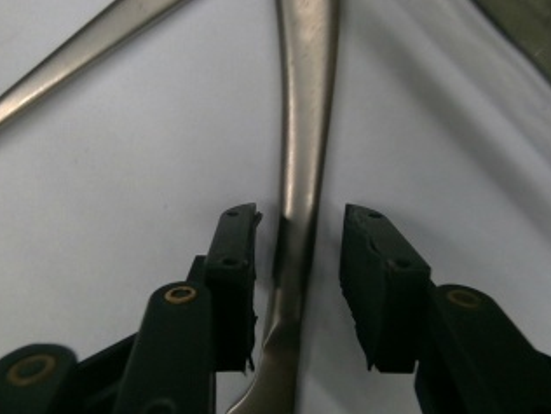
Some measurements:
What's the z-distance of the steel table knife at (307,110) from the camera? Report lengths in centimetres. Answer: 10.6cm
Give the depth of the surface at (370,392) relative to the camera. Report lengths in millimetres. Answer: 114mm
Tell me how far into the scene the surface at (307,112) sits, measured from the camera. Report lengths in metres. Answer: 0.106m
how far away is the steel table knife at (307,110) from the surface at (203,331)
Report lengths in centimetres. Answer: 6.9cm
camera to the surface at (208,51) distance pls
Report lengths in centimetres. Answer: 10.4cm
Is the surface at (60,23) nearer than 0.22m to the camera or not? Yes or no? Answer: yes
